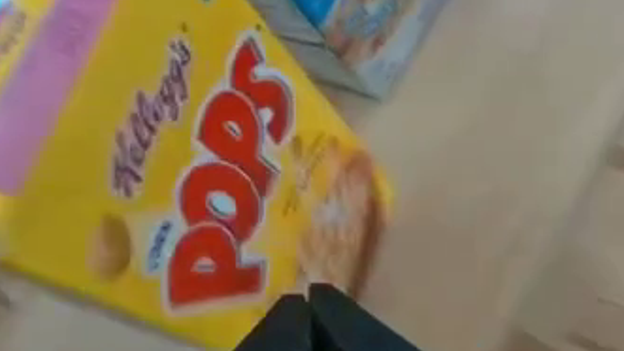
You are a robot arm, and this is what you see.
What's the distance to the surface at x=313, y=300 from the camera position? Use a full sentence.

From where the picture was taken, the surface at x=313, y=300 is about 9.6 centimetres away.

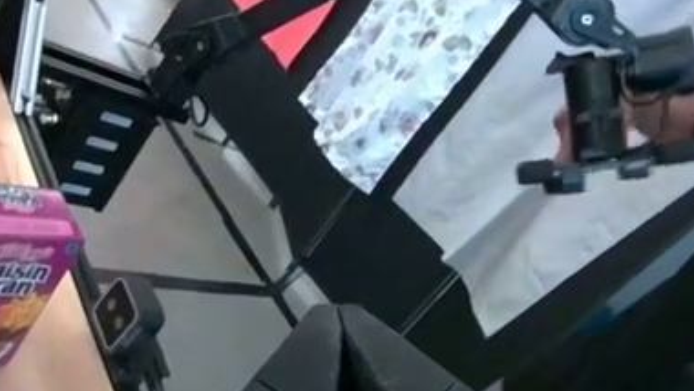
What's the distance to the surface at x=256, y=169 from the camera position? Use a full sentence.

From where the picture was taken, the surface at x=256, y=169 is about 287.2 centimetres away.

